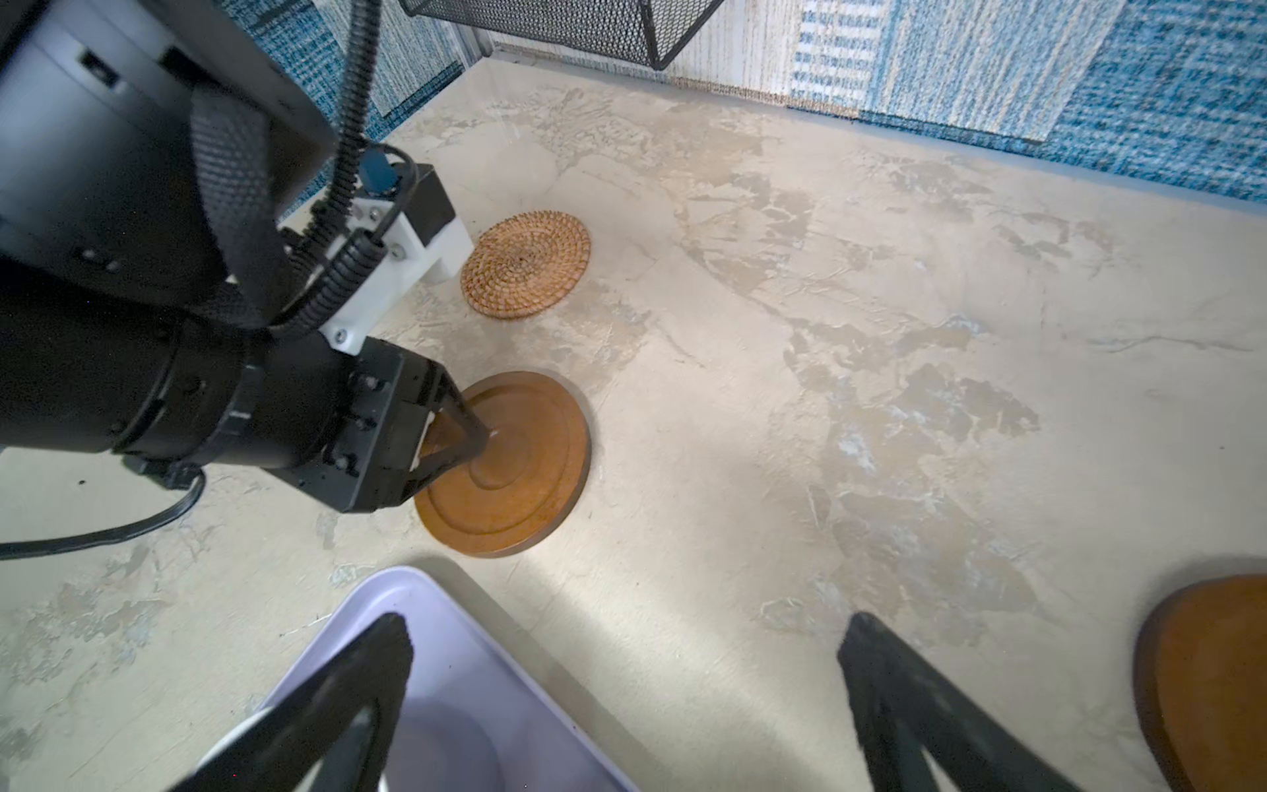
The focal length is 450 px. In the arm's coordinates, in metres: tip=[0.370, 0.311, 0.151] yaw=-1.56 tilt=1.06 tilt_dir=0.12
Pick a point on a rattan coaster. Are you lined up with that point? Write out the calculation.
Rattan coaster: at (525, 264)
Spot straight below the gripper: (677, 677)
Error right in the image ~ -0.098 m
Error up in the image ~ 0.262 m
Image right, in the arm's axes = (cos(yaw), sin(yaw)) = (cos(-1.56), sin(-1.56)) = (0.011, -1.000)
Image up, in the arm's axes = (-sin(yaw), cos(yaw)) = (1.000, 0.011)
Move = error right * image right + error up * image up = -0.098 * (0.011, -1.000) + 0.262 * (1.000, 0.011) = (0.261, 0.101) m
Goal = tip + move = (0.370, 0.311) + (0.261, 0.101) = (0.631, 0.412) m
Length of the move = sqrt(0.261**2 + 0.101**2) = 0.280 m
Lined up (within 0.02 m)? 0.280 >= 0.02, so no
